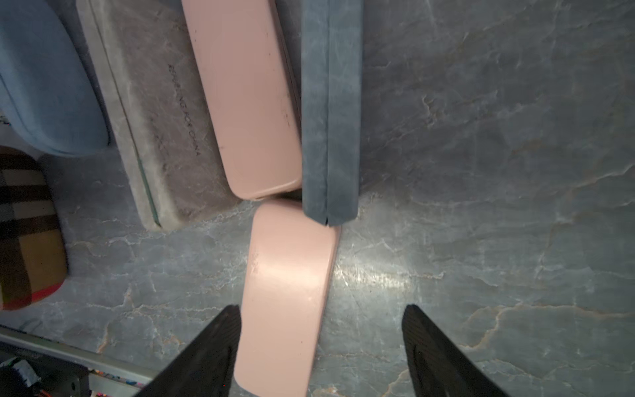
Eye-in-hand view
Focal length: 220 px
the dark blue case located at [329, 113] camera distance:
12.2 centimeters
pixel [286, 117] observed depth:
16.0 centimeters
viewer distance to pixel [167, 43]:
16.6 centimeters
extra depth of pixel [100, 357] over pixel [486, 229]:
10.1 centimeters
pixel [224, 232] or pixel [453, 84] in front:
Pixel [453, 84]
